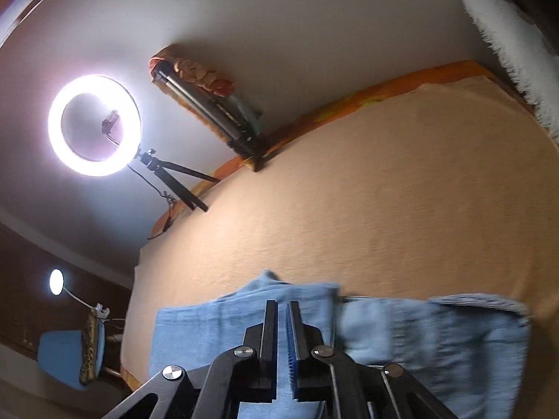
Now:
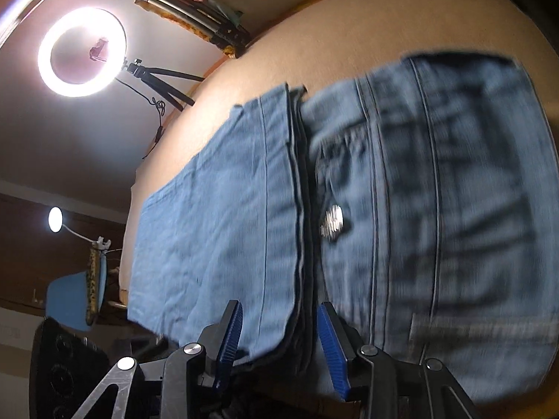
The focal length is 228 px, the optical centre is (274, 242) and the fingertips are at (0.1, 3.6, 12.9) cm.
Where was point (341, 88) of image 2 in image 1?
[377, 317]
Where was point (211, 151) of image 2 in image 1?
[241, 312]
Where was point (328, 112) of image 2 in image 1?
[363, 337]
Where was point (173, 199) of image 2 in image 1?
[195, 329]
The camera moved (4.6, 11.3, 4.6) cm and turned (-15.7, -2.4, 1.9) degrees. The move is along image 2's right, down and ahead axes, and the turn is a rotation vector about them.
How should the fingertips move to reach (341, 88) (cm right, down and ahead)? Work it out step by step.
Match in image 1: (377, 317)
Lens distortion: too large to triangulate
Depth by eye ≈ 11.8 cm
Right of the camera ≈ 4.3 cm
Down from the camera ≈ -9.9 cm
From the fingertips = (right, down, depth) - fingertips = (4.3, -9.9, 11.8) - (0.1, 3.6, 12.9) = (4.2, -13.5, -1.1) cm
Between the fingers? no
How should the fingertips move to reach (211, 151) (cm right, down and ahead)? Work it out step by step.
Match in image 1: (241, 312)
Lens distortion: too large to triangulate
Depth by eye ≈ 23.6 cm
Right of the camera ≈ -7.1 cm
Down from the camera ≈ -10.3 cm
From the fingertips = (right, down, depth) - fingertips = (-7.1, -10.3, 23.6) - (0.1, 3.6, 12.9) = (-7.2, -13.9, 10.7) cm
Between the fingers? no
